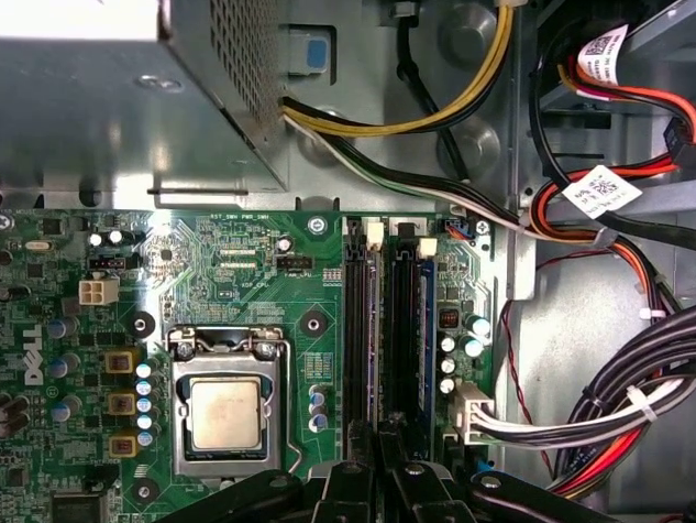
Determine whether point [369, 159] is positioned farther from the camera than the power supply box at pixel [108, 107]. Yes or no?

Yes

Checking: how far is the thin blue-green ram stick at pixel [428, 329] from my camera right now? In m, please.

0.176 m

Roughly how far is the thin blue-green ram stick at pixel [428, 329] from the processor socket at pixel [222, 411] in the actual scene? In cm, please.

9.5 cm

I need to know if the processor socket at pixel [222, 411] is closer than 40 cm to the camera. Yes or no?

Yes

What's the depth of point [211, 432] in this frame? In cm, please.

18.7 cm

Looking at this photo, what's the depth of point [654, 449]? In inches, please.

8.7 in

